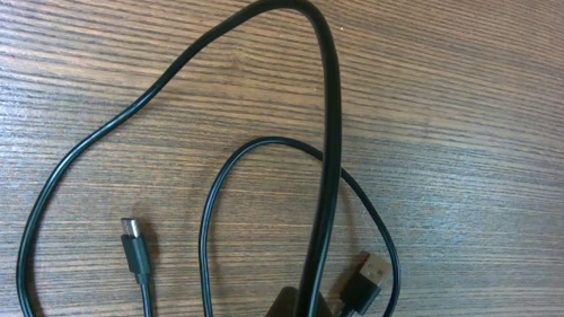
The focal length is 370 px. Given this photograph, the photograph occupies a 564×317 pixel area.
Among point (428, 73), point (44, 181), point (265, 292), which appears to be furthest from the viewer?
point (428, 73)

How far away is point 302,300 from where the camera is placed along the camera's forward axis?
6.9 centimetres

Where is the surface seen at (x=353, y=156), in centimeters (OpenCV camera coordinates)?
(3.6, -0.1, 18.1)

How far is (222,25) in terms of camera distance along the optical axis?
0.530 feet

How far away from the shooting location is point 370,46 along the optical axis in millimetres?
184

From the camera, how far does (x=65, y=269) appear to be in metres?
0.148

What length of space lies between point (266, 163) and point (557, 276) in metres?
0.207

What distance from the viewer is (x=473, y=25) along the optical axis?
0.657 ft

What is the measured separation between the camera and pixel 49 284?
0.146 meters

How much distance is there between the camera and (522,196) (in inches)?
8.32

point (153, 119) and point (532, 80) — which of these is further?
point (532, 80)

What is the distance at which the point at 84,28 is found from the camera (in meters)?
0.150

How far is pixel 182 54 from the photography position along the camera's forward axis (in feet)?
0.520

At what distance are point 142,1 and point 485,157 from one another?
0.628 feet

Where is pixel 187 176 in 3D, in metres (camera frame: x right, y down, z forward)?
(-0.040, 0.008, 0.160)

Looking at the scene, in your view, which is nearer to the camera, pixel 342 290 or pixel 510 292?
pixel 342 290

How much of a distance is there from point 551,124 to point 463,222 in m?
0.088

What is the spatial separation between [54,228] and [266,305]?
0.310ft

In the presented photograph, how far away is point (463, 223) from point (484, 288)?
43 millimetres

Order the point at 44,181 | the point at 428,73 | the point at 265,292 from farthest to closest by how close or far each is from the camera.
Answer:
the point at 428,73 → the point at 265,292 → the point at 44,181

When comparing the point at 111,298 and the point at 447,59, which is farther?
the point at 447,59

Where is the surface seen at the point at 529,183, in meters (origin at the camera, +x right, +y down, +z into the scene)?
(0.152, 0.015, 0.213)

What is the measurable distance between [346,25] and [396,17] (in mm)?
29
